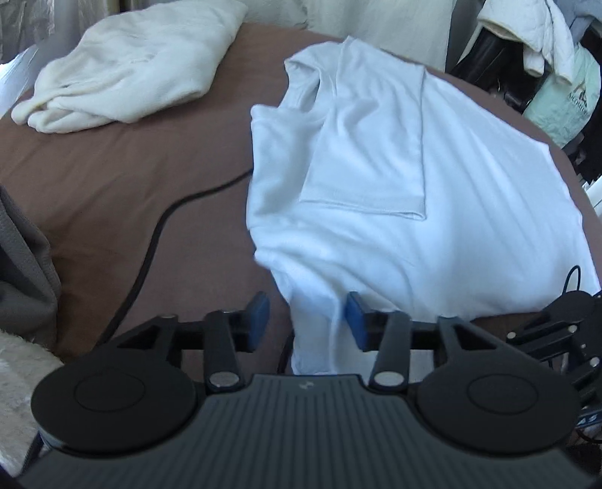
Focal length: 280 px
Query: In the actual world, the point at 370,12 is how far from the point at 396,174?
Options: 1.421 metres | 0.696 metres | 0.167 metres | 0.341 metres
Result: 0.696 metres
Query: What distance is the point at 425,121 from the camera at?
Options: 0.247 metres | 0.170 metres | 0.358 metres | 0.118 metres
Result: 0.358 metres
Query: Range to the point at 396,174?
Options: 0.250 metres | 0.162 metres
Result: 0.250 metres
